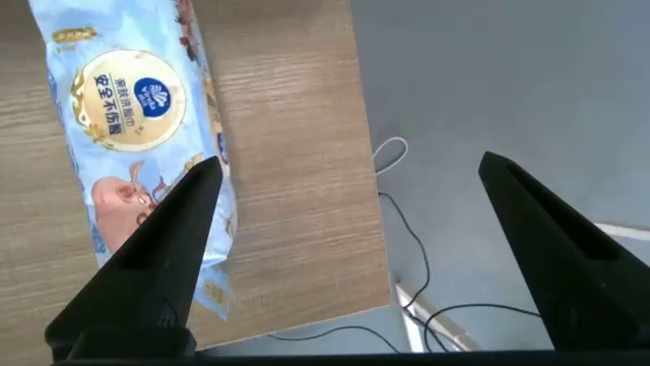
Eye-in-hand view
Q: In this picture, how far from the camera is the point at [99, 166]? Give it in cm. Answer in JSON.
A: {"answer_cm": 19.9}
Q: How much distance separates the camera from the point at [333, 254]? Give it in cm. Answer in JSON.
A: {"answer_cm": 30.7}
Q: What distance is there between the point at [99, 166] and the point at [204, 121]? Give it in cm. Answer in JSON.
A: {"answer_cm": 6.7}
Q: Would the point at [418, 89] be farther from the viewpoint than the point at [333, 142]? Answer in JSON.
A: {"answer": true}
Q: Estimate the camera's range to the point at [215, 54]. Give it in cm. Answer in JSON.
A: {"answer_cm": 28.2}
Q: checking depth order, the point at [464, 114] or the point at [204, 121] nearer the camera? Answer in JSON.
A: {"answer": "point at [204, 121]"}
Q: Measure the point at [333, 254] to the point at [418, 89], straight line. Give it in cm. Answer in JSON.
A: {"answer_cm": 88.4}
